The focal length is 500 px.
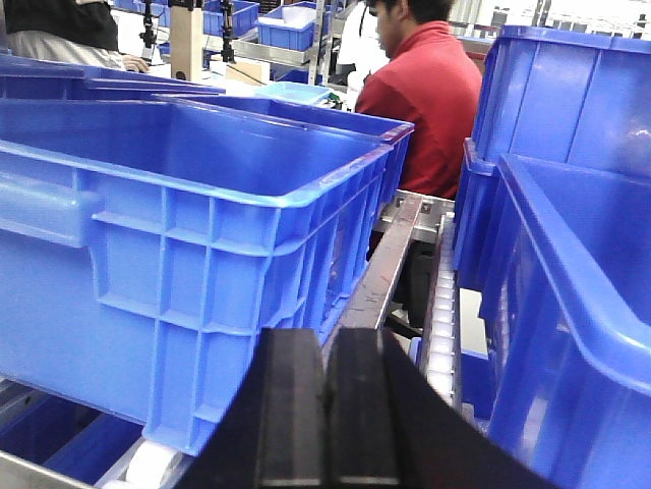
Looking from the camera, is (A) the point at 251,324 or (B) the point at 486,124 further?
(B) the point at 486,124

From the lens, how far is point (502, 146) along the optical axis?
613mm

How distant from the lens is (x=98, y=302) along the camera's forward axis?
0.956 feet

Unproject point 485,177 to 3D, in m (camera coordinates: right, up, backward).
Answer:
(0.185, 0.059, -0.618)

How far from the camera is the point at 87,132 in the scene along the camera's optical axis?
1.716 feet

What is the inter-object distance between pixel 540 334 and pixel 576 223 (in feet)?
1.194

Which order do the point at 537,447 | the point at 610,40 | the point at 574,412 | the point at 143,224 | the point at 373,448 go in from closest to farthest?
the point at 373,448 → the point at 574,412 → the point at 537,447 → the point at 143,224 → the point at 610,40

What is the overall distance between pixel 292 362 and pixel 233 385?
0.205 m

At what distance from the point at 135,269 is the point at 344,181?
14.9 cm

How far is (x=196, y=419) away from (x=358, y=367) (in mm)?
229

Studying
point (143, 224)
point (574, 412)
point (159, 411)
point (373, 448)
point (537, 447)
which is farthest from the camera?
point (159, 411)

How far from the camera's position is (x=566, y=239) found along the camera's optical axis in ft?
0.841

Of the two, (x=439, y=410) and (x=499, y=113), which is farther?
(x=499, y=113)

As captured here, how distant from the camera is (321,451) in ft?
0.255

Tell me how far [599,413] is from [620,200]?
0.452m

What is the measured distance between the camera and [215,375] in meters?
0.288

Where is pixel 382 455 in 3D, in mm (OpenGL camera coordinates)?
(8, -34, -77)

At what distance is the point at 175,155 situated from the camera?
675 millimetres

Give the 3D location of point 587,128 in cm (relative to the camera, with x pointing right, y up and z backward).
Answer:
(28.6, 11.0, -58.3)

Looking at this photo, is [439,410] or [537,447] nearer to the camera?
[439,410]

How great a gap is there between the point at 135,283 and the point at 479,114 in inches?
22.83

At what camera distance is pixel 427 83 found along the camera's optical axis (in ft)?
3.533

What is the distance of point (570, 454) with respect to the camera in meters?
0.201
